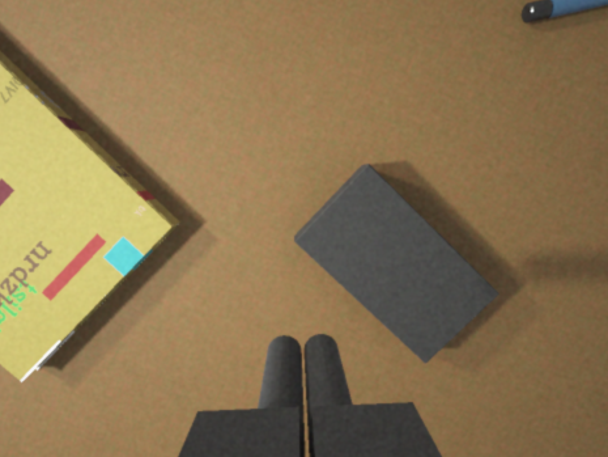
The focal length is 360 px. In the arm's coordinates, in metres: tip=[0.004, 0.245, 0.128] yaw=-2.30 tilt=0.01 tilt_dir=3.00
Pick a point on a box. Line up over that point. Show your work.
Box: at (395, 263)
Spot straight below the gripper: (298, 275)
Error right in the image ≈ 0.061 m
Error up in the image ≈ 0.011 m
Image right, in the arm's axes = (cos(yaw), sin(yaw)) = (cos(-2.30), sin(-2.30)) = (-0.666, -0.746)
Image up, in the arm's axes = (-sin(yaw), cos(yaw)) = (0.746, -0.666)
Move = error right · image right + error up · image up = 0.061 · (-0.666, -0.746) + 0.011 · (0.746, -0.666) = (-0.032, -0.053) m
Goal = tip + move = (0.004, 0.245) + (-0.032, -0.053) = (-0.028, 0.192) m
Distance to move = √((-0.032)² + (-0.053)²) = 0.062 m
Already lined up (within 0.02 m)? 0.062 ≥ 0.02, so no
